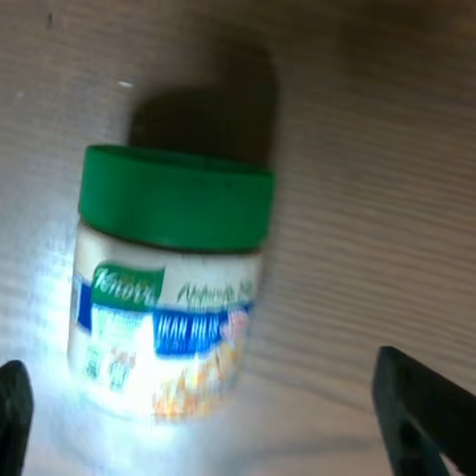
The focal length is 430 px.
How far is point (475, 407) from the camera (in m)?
0.066
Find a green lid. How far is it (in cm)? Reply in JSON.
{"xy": [164, 198], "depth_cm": 11.9}
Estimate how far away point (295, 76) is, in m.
0.172
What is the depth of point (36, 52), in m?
0.172
